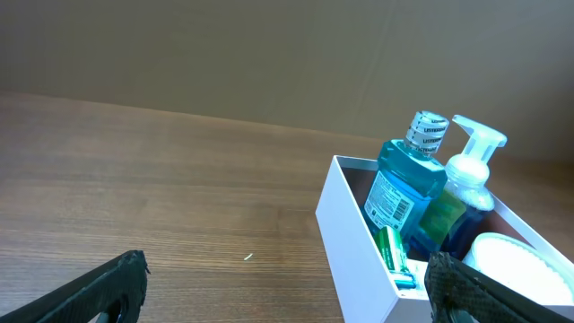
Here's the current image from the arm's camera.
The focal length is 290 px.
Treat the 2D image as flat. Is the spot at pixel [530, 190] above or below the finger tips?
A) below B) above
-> B) above
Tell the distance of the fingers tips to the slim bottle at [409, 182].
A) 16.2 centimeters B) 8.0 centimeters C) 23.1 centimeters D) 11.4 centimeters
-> C) 23.1 centimeters
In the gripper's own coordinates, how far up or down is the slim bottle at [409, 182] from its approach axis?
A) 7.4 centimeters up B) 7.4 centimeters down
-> B) 7.4 centimeters down
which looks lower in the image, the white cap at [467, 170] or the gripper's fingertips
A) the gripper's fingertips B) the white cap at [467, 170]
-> A) the gripper's fingertips
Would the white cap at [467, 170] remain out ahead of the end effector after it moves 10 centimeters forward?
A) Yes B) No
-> A) Yes
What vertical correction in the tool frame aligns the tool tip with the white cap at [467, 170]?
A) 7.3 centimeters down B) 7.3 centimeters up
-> A) 7.3 centimeters down
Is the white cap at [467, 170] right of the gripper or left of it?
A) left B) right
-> B) right
